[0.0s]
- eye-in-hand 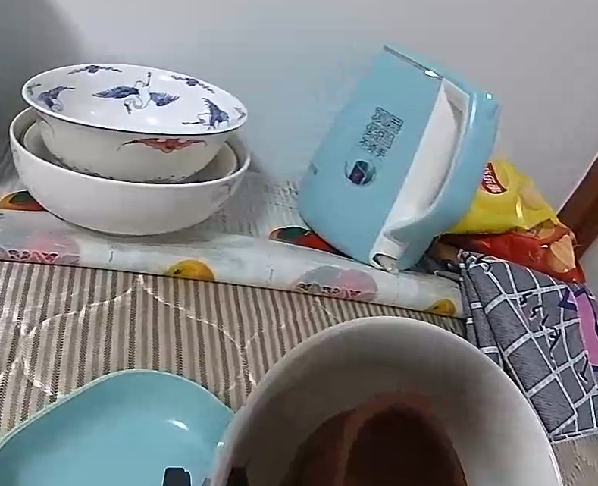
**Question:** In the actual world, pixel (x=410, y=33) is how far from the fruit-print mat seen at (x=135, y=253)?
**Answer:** approx 0.381 metres

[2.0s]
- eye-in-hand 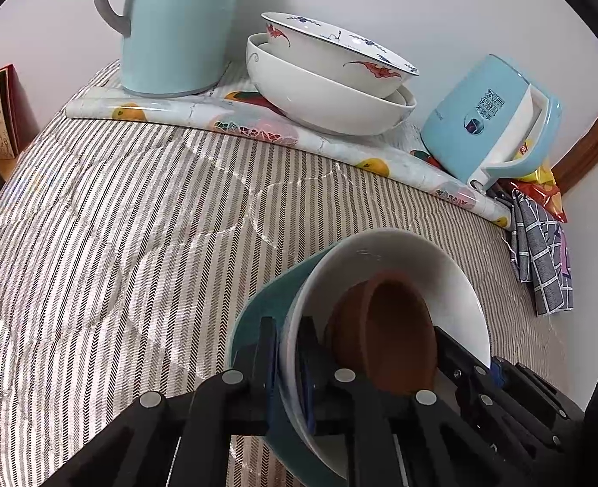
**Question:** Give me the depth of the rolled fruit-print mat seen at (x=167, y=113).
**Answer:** 0.201 metres or so.

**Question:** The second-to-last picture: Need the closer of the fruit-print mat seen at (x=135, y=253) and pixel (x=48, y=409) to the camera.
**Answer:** Pretty sure it's pixel (x=48, y=409).

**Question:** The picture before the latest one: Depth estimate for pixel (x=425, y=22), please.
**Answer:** It's roughly 0.472 metres from the lens.

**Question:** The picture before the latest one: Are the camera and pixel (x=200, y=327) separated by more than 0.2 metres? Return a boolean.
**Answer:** true

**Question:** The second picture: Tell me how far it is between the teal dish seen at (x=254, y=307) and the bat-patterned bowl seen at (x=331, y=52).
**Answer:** Roughly 0.203 metres in a straight line.

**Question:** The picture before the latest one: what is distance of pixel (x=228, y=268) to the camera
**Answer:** I'd estimate 0.355 metres.

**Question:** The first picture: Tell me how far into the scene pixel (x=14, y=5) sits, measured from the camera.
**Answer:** Depth: 0.343 metres.

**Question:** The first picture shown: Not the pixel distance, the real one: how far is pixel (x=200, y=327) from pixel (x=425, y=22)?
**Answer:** Roughly 0.410 metres.

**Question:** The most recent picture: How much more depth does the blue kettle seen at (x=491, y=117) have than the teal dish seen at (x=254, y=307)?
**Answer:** By about 0.124 metres.

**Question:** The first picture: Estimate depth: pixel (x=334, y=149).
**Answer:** Estimated at 0.438 metres.

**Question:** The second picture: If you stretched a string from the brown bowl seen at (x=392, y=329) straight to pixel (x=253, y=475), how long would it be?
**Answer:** approx 0.118 metres

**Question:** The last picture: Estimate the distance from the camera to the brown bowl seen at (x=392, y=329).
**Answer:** Somewhere near 0.130 metres.

